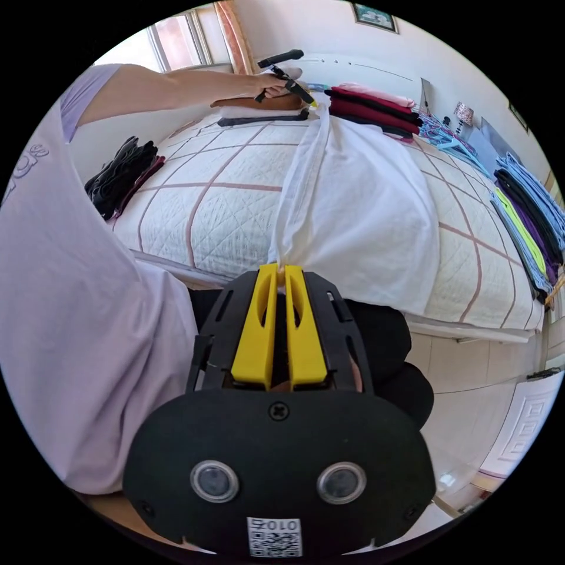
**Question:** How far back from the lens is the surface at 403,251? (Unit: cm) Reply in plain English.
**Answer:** The estimated depth of the surface at 403,251 from the camera is 19.6 cm.

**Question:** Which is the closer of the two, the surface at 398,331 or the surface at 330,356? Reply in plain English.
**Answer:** The surface at 398,331 and the surface at 330,356 differ in depth, and the closer of them is the surface at 330,356.

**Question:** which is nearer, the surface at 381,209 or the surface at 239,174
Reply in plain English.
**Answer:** Between the surface at 381,209 and the surface at 239,174, the one more in the foreground is the surface at 381,209.

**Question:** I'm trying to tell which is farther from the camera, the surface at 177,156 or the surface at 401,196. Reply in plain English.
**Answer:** Between the surface at 177,156 and the surface at 401,196, the object deeper in the scene is the surface at 177,156.

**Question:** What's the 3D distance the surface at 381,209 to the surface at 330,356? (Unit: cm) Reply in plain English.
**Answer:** A string stretched from the surface at 381,209 to the surface at 330,356 would measure 24.3 cm.

